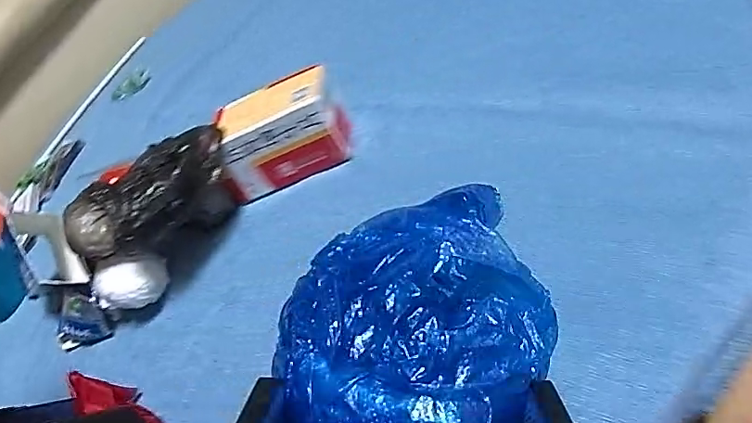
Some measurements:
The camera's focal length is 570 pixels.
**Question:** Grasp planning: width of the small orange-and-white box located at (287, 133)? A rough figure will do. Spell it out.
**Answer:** eight centimetres

